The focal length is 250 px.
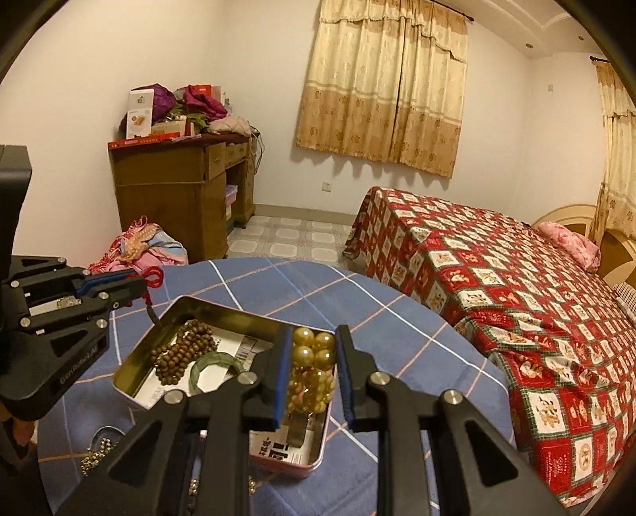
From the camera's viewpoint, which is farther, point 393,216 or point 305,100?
point 305,100

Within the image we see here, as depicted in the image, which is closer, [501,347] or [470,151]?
[501,347]

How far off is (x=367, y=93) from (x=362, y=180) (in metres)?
0.852

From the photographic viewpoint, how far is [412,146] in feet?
6.067

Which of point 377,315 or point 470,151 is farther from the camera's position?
point 470,151

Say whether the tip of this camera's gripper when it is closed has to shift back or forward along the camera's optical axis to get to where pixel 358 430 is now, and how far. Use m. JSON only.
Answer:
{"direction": "back", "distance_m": 0.063}

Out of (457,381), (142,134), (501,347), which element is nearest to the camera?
(457,381)

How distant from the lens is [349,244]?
1610mm

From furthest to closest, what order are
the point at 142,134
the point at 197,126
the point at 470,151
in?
the point at 470,151 → the point at 197,126 → the point at 142,134

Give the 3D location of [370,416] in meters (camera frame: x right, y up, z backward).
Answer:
(0.019, -0.046, -0.065)

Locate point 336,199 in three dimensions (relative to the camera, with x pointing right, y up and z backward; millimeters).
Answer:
(247, 682, -2274)

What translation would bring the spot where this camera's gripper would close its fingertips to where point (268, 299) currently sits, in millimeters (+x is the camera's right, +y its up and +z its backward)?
(-64, -6, -231)

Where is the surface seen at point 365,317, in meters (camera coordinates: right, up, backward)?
(0.080, -0.069, -0.349)

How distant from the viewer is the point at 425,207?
104.9 cm

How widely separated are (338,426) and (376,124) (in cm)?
219.7

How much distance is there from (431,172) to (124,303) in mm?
2467

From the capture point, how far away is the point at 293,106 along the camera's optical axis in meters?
1.785

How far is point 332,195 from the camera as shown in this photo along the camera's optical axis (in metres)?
2.248

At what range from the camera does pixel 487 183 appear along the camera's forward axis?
79.62 inches

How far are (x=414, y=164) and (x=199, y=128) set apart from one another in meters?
1.802

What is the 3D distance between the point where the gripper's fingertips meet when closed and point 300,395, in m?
0.040

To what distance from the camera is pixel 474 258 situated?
58.5cm

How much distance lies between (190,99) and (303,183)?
1.315m

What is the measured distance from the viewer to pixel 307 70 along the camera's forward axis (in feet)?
5.223

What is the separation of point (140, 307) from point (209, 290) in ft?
0.374

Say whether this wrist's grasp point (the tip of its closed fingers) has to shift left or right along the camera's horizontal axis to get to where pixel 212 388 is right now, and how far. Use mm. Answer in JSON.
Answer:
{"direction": "left", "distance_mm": 106}

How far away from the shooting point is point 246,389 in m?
0.072
